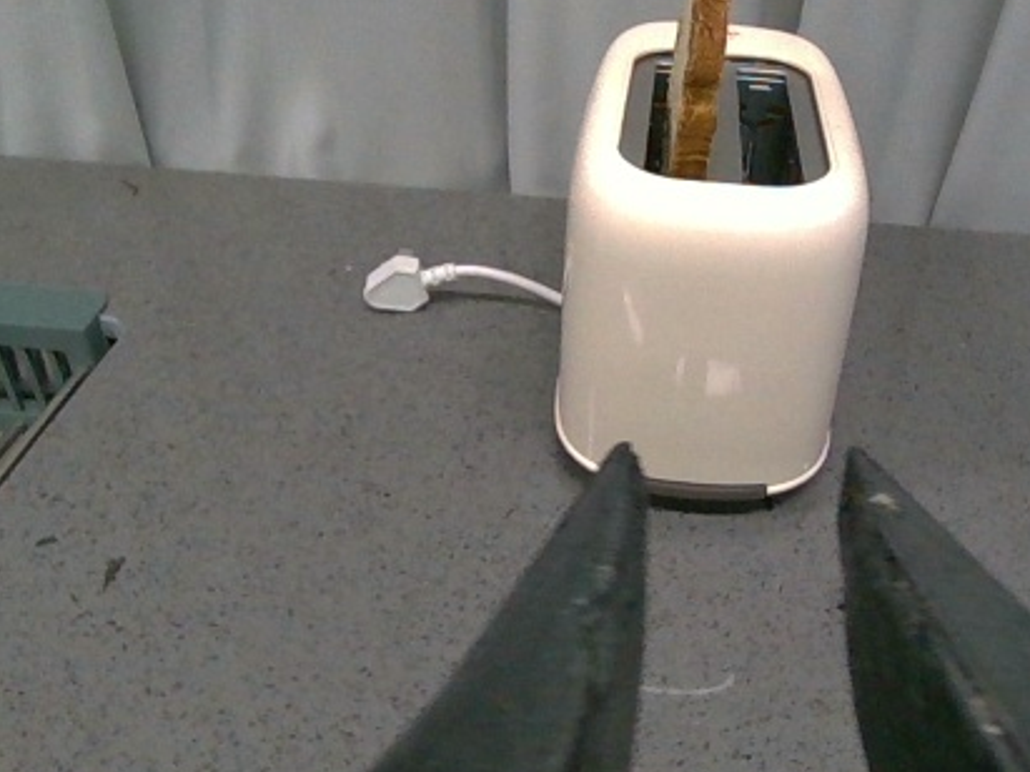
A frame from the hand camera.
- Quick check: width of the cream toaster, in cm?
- 12 cm
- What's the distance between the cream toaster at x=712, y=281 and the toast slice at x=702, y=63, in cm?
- 9 cm
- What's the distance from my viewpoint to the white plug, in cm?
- 59 cm
